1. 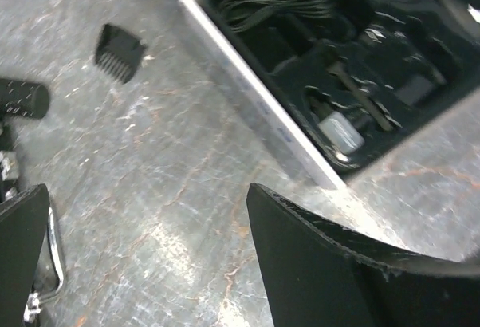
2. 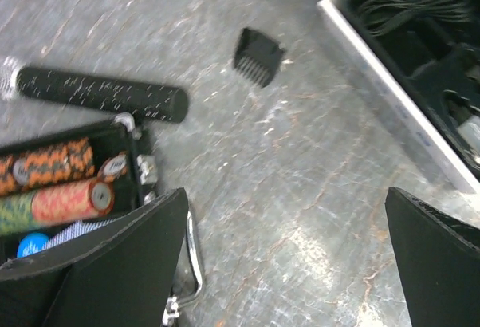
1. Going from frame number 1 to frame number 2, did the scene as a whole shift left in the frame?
No
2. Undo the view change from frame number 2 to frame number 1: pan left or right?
Left
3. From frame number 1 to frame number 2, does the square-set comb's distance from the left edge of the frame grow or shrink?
Grow
